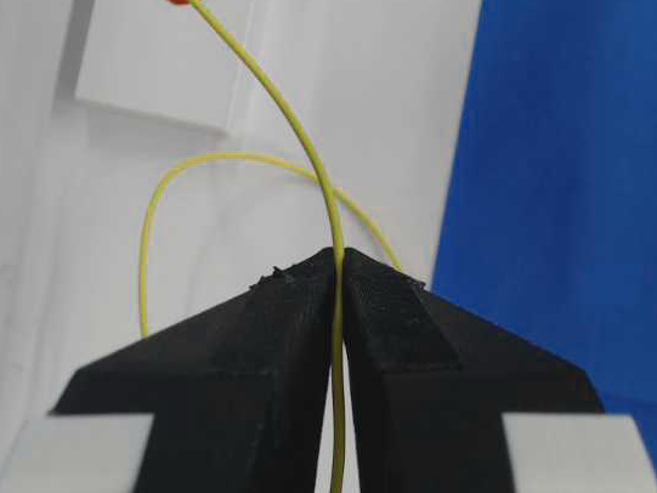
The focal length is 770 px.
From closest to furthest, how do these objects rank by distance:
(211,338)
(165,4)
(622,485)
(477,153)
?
(622,485) → (211,338) → (165,4) → (477,153)

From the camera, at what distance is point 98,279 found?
29.2 cm

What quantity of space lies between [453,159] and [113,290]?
0.142m

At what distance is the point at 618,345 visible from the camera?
31.6 cm

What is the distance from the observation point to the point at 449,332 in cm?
9.7

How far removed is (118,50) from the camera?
0.903 ft

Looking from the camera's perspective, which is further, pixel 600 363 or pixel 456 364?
pixel 600 363

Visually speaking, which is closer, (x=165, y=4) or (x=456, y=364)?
(x=456, y=364)

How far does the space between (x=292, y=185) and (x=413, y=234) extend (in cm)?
5.1

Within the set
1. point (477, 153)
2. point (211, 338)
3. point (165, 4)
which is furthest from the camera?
point (477, 153)

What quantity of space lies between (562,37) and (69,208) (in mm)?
207

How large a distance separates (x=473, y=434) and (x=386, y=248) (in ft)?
0.748

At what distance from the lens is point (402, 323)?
0.102 m

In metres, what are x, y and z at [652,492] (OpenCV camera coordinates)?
(0.027, 0.021, 0.065)

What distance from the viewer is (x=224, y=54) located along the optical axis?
0.913ft

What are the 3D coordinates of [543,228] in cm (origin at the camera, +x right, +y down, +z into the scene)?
(8.7, -0.7, 31.3)

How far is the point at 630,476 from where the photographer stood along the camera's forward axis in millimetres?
65

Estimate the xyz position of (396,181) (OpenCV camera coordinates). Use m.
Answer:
(0.027, -0.026, 0.303)

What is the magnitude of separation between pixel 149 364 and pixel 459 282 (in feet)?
0.786

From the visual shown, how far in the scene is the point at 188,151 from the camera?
0.296 m

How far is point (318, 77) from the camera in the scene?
0.301 meters

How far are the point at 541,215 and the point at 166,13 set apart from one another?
165 millimetres

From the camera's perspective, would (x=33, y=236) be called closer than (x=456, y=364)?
No
